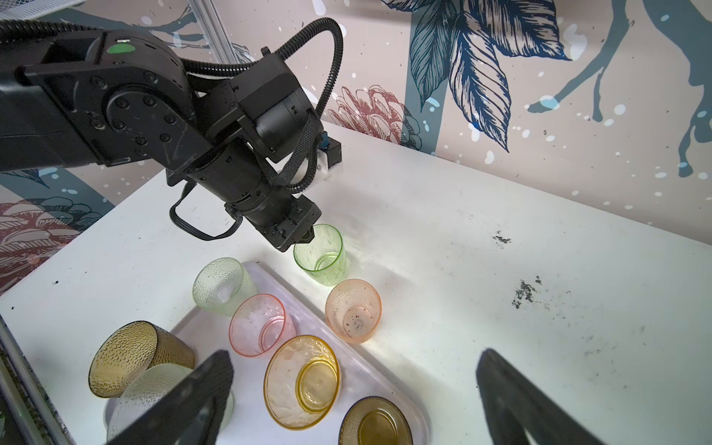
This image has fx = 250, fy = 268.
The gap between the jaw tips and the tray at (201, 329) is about 41 centimetres.
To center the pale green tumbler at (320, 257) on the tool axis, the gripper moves 6 centimetres to the left and 16 centimetres down.
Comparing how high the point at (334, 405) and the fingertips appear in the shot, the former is lower.
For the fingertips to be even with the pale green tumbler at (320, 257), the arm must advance 29 centimetres.
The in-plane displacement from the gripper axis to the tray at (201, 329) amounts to 24 centimetres to the left and 24 centimetres down.
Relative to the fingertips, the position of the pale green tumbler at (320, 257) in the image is higher.
